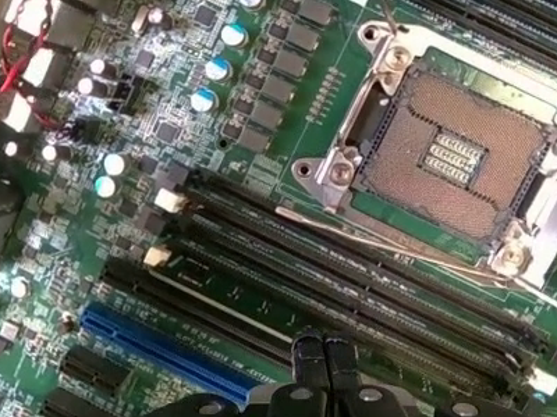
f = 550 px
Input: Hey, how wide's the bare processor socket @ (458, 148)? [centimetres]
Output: around 5.9cm
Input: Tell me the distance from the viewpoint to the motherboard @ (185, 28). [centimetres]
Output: around 20.6cm
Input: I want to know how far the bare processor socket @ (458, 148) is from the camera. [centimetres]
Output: around 20.1cm
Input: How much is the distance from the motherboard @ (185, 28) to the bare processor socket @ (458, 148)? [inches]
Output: around 4.4in
